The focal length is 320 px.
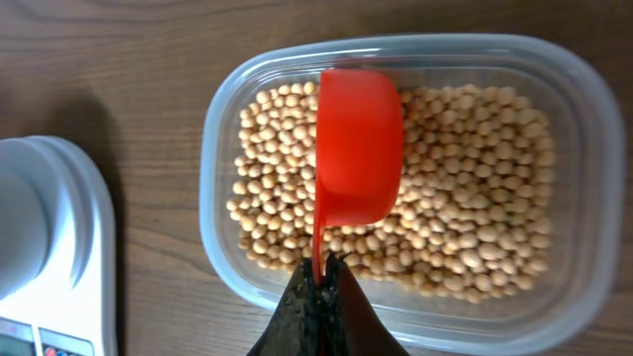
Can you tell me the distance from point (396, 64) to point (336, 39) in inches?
3.41

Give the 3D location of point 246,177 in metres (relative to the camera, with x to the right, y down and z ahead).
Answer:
(-0.033, 0.001, 0.160)

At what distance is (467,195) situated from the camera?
135mm

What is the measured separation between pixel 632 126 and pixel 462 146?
96 millimetres

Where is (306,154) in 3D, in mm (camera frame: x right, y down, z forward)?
(-4, -10, 153)

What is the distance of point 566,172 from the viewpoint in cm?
11.7

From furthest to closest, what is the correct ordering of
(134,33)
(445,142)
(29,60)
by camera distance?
1. (29,60)
2. (134,33)
3. (445,142)

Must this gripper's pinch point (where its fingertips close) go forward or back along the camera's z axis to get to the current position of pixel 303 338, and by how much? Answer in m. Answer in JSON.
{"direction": "back", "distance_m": 0.033}

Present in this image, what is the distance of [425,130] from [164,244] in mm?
214

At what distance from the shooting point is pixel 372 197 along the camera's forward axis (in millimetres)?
103

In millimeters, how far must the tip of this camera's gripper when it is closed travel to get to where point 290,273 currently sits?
60

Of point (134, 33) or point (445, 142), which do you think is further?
point (134, 33)

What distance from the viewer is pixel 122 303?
0.269 m

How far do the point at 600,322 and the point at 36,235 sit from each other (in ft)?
1.155

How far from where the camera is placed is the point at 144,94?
257mm

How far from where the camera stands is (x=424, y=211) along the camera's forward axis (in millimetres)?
142

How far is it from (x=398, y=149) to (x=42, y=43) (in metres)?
0.358

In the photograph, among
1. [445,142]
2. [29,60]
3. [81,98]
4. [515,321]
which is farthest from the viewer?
[29,60]

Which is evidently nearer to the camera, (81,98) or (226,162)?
(226,162)

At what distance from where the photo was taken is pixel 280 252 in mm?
156

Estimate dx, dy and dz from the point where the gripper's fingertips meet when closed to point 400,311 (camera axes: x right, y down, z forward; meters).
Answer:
(0.036, 0.021, 0.037)

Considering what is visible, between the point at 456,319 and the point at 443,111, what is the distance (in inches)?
3.41

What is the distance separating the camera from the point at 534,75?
0.376 feet

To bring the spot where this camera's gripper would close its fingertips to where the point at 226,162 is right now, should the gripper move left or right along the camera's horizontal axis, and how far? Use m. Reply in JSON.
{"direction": "left", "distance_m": 0.042}

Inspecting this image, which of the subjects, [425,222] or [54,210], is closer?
[425,222]

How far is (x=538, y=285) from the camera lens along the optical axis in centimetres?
12.1

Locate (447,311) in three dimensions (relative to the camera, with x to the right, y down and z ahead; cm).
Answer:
(5.5, 5.5, 13.0)
